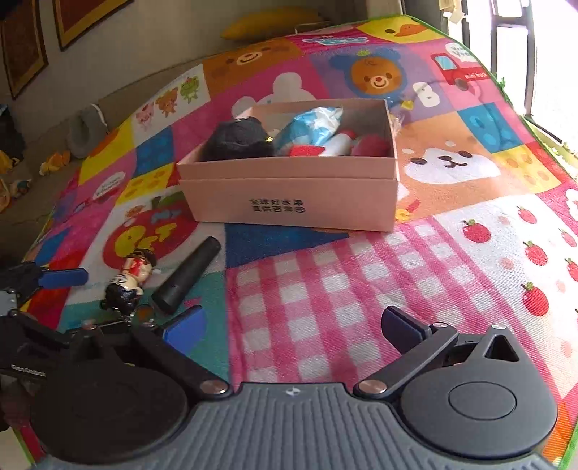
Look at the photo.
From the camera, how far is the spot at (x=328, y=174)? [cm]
Roughly 19.8 centimeters
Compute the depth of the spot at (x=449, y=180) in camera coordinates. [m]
Roughly 0.268 meters
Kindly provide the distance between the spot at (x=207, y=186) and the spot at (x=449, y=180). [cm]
Roughly 26.2 centimeters
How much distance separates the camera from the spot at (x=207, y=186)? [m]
Roughly 0.236 meters
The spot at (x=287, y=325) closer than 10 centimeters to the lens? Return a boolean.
False
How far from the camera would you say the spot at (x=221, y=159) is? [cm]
Roughly 22.2 centimeters
